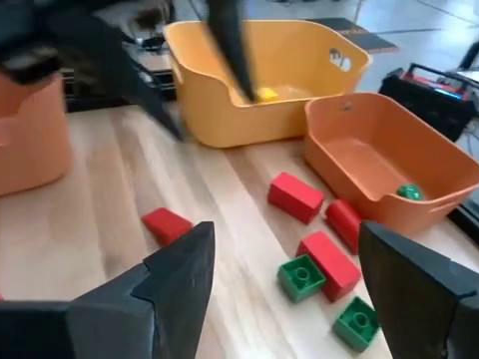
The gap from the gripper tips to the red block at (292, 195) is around 26.3 cm.
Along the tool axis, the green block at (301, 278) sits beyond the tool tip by 15.4 cm.
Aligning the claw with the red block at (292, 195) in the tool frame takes 3.2 cm to the right and 9.0 cm down.
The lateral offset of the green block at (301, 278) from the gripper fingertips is 3.2 cm to the right.
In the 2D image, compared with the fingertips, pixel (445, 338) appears lower.
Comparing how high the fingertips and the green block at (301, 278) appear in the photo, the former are higher.
